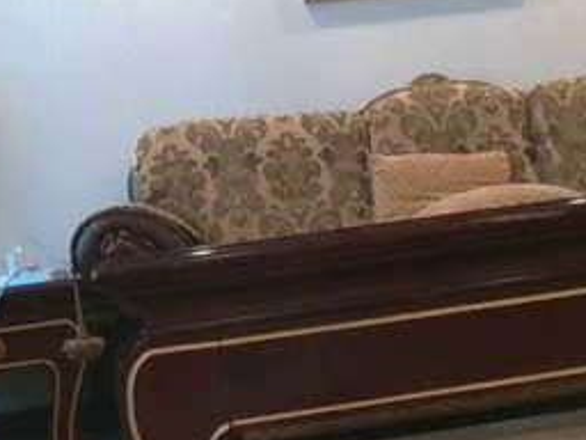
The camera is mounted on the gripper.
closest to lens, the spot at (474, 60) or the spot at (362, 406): spot at (362, 406)
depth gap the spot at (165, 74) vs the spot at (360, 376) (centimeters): 215.0
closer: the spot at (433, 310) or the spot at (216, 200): spot at (433, 310)
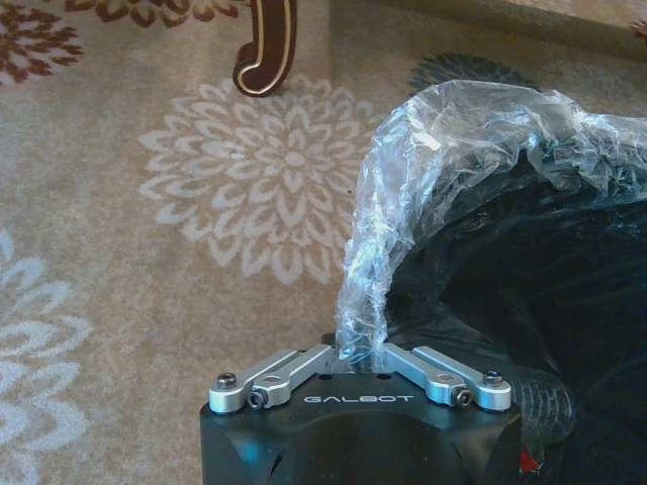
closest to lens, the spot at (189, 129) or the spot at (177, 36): spot at (189, 129)
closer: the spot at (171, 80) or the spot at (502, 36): spot at (171, 80)
